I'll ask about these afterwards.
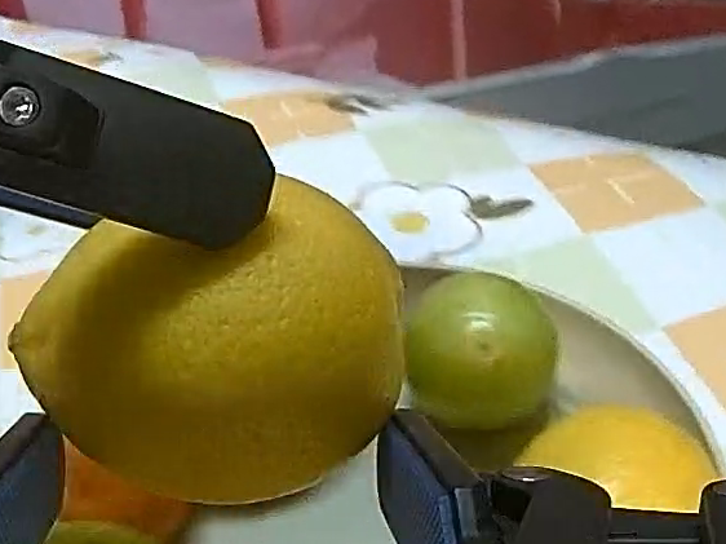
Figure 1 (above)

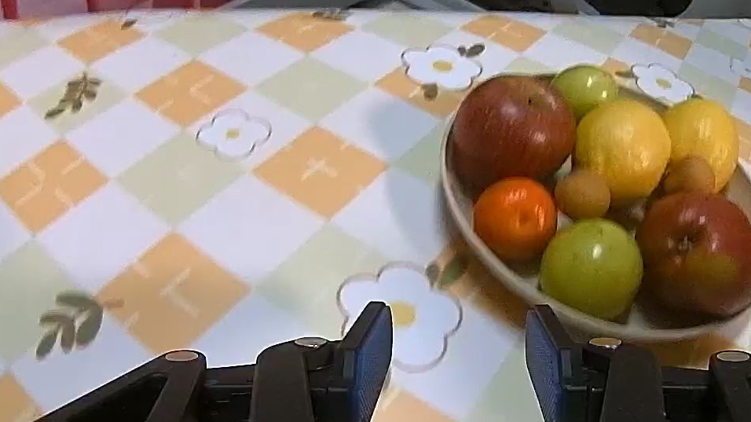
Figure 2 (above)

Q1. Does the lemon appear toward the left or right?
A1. right

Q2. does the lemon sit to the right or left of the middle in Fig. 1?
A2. left

